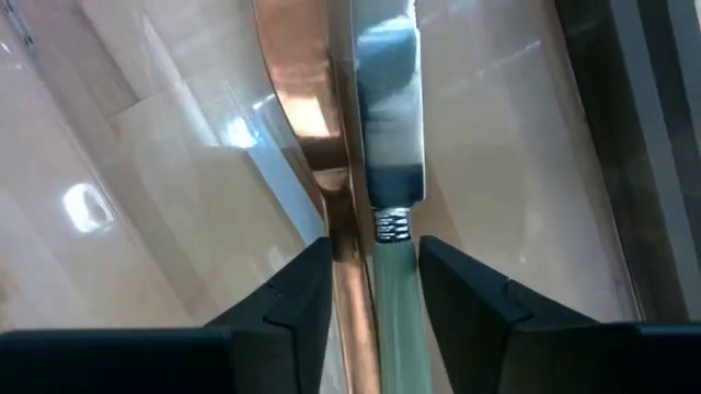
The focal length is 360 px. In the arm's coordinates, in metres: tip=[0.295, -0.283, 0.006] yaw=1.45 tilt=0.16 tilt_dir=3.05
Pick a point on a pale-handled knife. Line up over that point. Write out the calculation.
Pale-handled knife: pixel (394, 154)
Spot straight below the gripper: (383, 256)
Offset right in the picture ≈ 0.003 m
Offset up in the picture ≈ 0.031 m
Picture right, in the arm's axes = (cos(yaw), sin(yaw)) = (cos(1.45), sin(1.45)) = (0.121, 0.993)
Picture up, in the arm's axes = (-sin(yaw), cos(yaw)) = (-0.993, 0.121)
Move = offset right × picture right + offset up × picture up = 0.003 × (0.121, 0.993) + 0.031 × (-0.993, 0.121) = (-0.030, 0.007) m
New position = tip + move = (0.295, -0.283) + (-0.030, 0.007) = (0.265, -0.276) m
Distance to move = √((-0.030)² + 0.007²) = 0.031 m
Already lined up (within 0.02 m)? 0.031 ≥ 0.02, so no
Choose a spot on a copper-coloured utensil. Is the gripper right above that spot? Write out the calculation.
Copper-coloured utensil: pixel (312, 122)
Spot straight below the gripper: (383, 256)
Offset right in the picture ≈ -0.021 m
Offset up in the picture ≈ 0.041 m
Picture right, in the arm's axes = (cos(yaw), sin(yaw)) = (cos(1.45), sin(1.45)) = (0.121, 0.993)
Picture up, in the arm's axes = (-sin(yaw), cos(yaw)) = (-0.993, 0.121)
Move = offset right × picture right + offset up × picture up = -0.021 × (0.121, 0.993) + 0.041 × (-0.993, 0.121) = (-0.043, -0.016) m
New position = tip + move = (0.295, -0.283) + (-0.043, -0.016) = (0.252, -0.299) m
Distance to move = √((-0.043)² + (-0.016)²) = 0.046 m
Lined up (within 0.02 m)? 0.046 ≥ 0.02, so no
